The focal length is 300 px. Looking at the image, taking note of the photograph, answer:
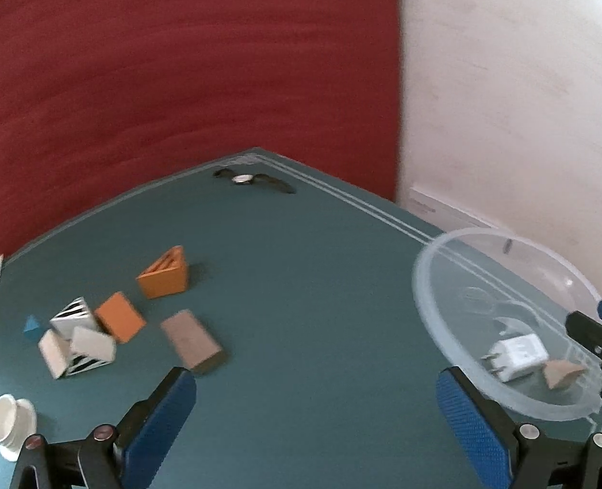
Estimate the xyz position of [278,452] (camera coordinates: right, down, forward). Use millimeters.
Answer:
(-15, 124, 147)

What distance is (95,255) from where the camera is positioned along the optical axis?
34.3 cm

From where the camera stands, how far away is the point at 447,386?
0.09 m

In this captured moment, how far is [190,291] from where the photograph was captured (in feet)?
0.90

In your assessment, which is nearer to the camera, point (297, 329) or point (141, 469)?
point (141, 469)

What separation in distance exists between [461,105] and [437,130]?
123mm

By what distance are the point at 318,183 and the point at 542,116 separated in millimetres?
615

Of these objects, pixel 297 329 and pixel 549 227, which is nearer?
pixel 297 329

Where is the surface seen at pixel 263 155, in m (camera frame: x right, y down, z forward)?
(-0.080, -0.191, 0.612)

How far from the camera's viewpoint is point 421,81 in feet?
2.57

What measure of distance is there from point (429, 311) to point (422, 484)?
4.73 inches

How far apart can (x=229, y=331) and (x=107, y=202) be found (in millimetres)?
450

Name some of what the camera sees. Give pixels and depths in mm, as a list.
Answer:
- teal table [316,306]: 250 mm
- brown block [193,340]: 206 mm

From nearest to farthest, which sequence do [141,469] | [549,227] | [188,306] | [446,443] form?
1. [141,469]
2. [446,443]
3. [188,306]
4. [549,227]

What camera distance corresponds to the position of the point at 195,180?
0.52 m

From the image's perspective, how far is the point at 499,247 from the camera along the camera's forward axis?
286 mm

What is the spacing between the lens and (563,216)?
1.776ft

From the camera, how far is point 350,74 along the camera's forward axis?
0.71m
